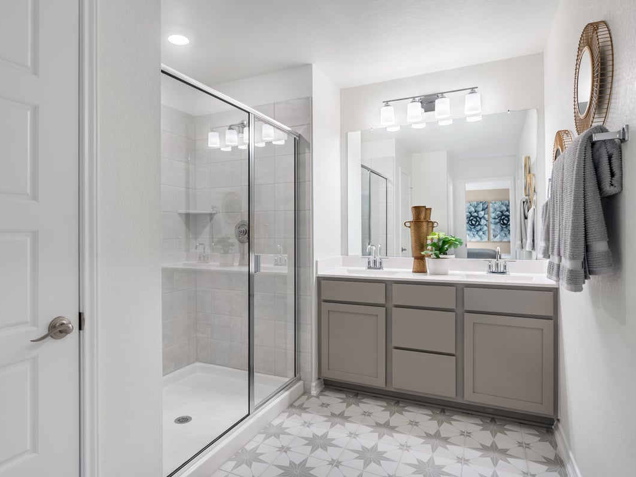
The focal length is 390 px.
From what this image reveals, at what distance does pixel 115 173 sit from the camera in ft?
4.45

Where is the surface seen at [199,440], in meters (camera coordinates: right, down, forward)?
(-0.60, 1.04, 1.99)

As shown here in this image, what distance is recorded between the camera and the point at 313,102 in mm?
2939

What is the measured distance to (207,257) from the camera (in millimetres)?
2208

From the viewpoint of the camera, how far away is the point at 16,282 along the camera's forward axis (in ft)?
3.58

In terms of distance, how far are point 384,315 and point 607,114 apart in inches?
69.9

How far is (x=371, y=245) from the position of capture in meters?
3.33

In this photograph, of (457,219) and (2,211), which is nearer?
(2,211)

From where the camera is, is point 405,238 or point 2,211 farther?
point 405,238

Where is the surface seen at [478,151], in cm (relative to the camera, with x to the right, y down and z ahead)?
(123, -67, 302)

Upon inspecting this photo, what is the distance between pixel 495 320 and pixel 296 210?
5.01 ft

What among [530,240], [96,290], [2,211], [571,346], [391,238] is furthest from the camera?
[391,238]

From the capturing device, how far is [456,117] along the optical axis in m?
3.04

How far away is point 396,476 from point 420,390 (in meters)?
0.79

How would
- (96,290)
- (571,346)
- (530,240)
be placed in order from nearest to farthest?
1. (96,290)
2. (571,346)
3. (530,240)

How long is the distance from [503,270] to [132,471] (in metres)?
2.61

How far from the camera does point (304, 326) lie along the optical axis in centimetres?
295

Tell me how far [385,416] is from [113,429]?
1.76m

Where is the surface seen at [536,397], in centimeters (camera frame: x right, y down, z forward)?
(131, 95, 236)

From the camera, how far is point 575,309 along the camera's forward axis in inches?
73.1

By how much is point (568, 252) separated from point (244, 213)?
1.70 metres

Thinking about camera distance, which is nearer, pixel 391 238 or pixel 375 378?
pixel 375 378

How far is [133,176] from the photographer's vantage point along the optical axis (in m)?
1.43
